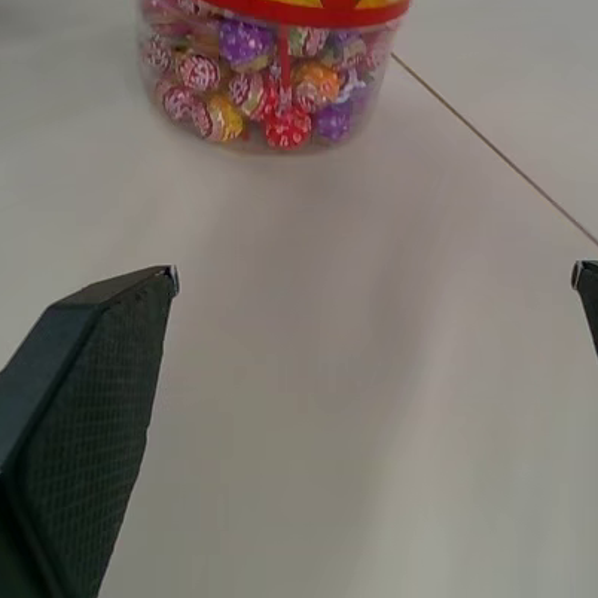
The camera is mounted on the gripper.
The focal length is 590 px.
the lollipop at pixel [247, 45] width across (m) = 0.022
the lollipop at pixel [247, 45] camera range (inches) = 9.7
